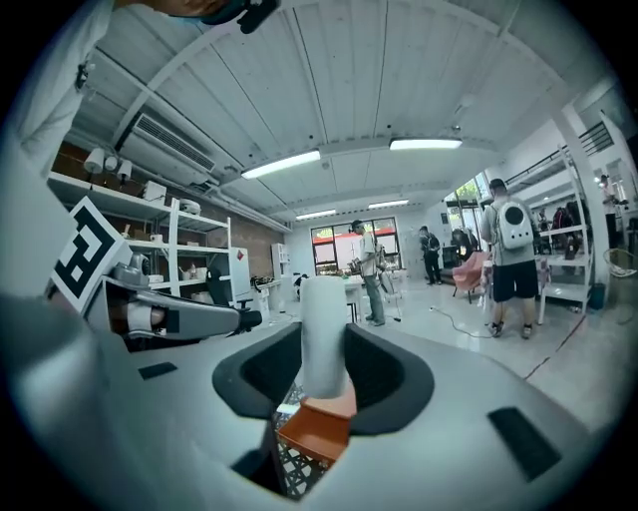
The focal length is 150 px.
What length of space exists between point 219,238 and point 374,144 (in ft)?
10.907

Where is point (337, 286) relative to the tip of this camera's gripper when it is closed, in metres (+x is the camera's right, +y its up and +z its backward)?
(0.017, 0.025, -0.005)

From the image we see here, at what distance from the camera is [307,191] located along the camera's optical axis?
3624 millimetres

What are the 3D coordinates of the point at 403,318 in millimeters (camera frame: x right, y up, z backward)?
(1306, -1146, -2195)

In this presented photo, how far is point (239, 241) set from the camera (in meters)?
3.424

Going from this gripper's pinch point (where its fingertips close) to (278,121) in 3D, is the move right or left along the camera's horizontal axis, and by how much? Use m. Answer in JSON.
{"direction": "left", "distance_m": 0.586}

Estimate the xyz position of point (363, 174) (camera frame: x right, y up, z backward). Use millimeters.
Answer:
(866, 1682, -3081)

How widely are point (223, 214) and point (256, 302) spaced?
2.108 m

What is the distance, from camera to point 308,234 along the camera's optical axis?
5.057 metres

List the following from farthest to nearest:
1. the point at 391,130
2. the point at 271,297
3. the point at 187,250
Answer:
the point at 271,297 > the point at 391,130 > the point at 187,250

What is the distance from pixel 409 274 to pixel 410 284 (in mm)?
455

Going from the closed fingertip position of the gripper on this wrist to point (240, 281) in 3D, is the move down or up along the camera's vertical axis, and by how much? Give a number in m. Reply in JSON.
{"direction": "down", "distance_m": 0.536}

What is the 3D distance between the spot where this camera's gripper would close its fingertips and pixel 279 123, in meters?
2.337

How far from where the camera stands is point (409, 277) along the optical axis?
4.635 m

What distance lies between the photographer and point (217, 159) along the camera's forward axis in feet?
6.415

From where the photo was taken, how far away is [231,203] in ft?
8.964

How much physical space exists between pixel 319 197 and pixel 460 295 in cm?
414.1

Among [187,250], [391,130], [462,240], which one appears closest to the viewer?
[187,250]

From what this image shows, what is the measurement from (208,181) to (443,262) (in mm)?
6873

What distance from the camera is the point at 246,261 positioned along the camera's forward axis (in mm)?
2744

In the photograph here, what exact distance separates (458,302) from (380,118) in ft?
10.963

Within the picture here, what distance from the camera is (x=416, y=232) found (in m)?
4.615

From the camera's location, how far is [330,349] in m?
0.094

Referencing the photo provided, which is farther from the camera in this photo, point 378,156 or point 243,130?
point 378,156

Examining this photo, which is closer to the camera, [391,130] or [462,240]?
[391,130]

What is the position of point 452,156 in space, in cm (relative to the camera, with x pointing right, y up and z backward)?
(267.2, 196.0, -226.1)

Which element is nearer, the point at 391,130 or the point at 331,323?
the point at 331,323
